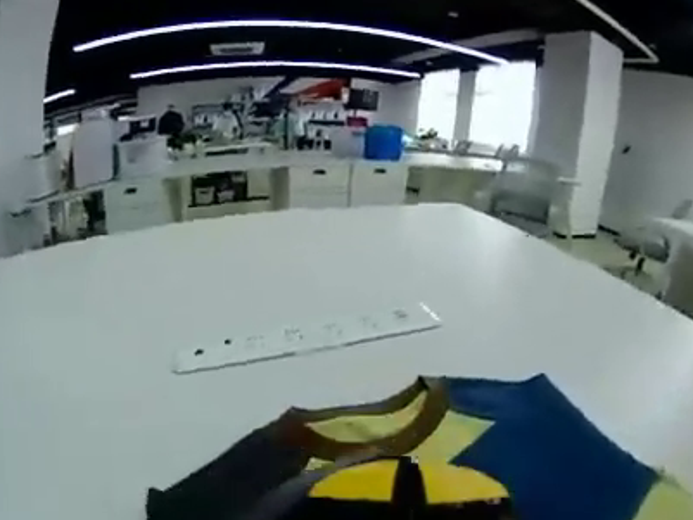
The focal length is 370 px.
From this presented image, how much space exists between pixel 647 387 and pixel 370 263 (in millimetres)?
438

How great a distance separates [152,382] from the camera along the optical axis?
30.2cm

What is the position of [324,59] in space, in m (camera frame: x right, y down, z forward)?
(-0.573, -3.928, 6.386)

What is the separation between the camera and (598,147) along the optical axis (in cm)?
359.8

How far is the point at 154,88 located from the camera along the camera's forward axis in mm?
5865

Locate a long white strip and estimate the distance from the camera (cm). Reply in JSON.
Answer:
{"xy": [305, 336], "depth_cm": 38.3}

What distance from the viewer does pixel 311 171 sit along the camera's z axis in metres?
2.253

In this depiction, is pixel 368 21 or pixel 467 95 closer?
pixel 368 21

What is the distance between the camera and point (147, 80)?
5748 mm

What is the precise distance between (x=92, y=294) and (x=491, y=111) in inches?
254.34

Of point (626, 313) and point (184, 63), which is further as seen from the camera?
point (184, 63)

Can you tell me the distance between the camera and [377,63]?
6650mm

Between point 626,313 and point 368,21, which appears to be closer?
point 626,313

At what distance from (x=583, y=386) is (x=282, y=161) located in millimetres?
2294

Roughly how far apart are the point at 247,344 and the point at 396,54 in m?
7.442

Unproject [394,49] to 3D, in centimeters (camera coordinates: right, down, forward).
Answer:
(75.6, -410.5, 617.8)

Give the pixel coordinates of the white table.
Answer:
(45,405)

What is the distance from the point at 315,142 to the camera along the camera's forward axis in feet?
19.491

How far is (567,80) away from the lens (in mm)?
3543
